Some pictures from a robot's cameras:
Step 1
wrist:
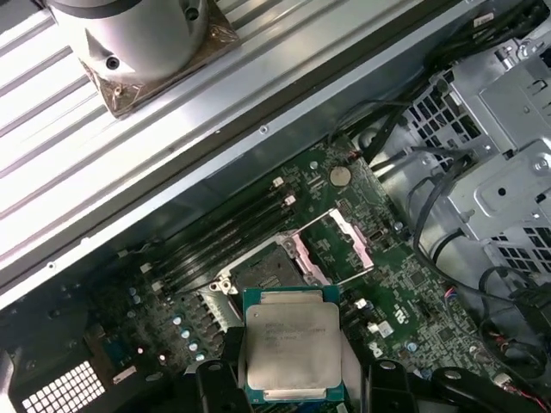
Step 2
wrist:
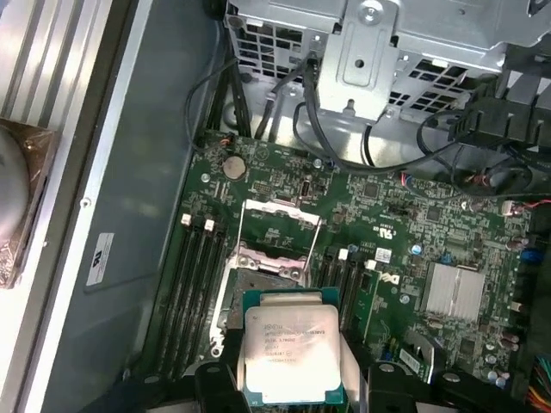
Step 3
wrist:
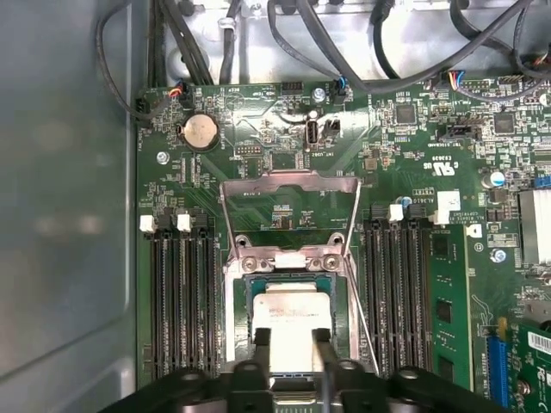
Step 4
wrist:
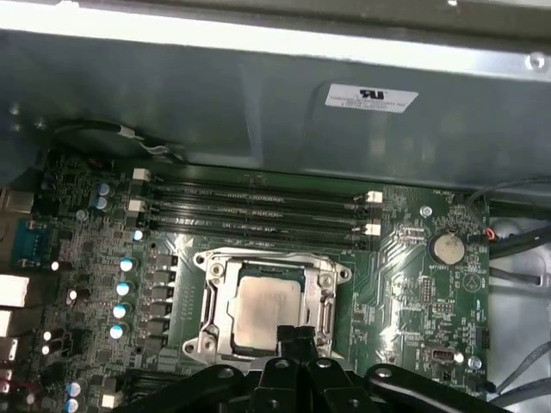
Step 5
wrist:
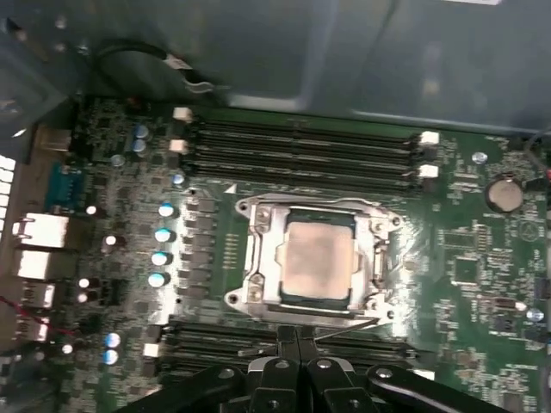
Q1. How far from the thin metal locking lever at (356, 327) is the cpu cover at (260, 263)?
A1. About 3 inches.

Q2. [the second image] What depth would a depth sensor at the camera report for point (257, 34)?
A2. About 10 inches.

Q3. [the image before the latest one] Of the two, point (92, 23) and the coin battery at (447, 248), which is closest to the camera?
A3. Point (92, 23).

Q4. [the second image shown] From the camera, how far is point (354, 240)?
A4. About 12 inches.

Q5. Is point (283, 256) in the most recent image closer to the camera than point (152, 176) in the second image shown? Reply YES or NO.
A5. YES.

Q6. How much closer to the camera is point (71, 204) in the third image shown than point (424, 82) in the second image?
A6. 5 inches.

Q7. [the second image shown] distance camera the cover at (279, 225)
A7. About 12 inches.

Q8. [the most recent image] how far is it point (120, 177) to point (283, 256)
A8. About 4 inches.

